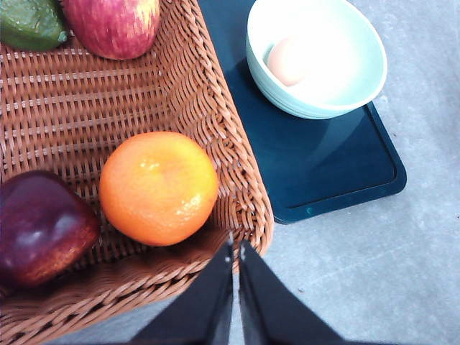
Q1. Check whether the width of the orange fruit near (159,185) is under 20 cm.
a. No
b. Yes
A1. b. Yes

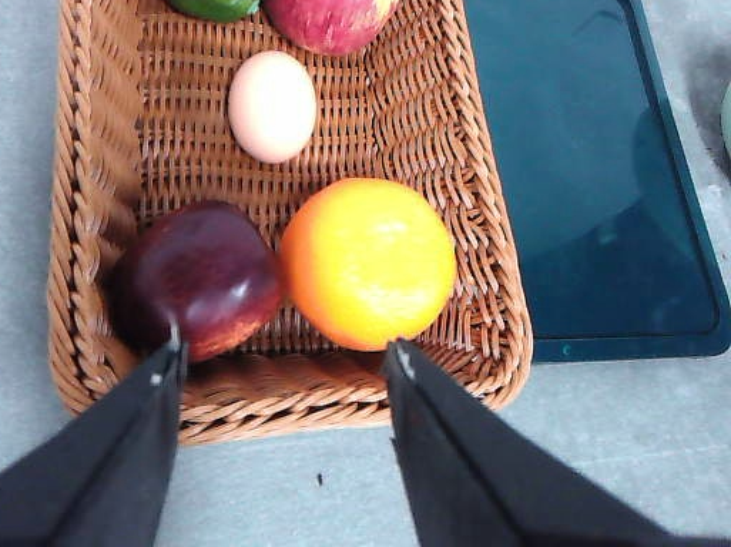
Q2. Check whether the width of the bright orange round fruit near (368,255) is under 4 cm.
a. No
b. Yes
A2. a. No

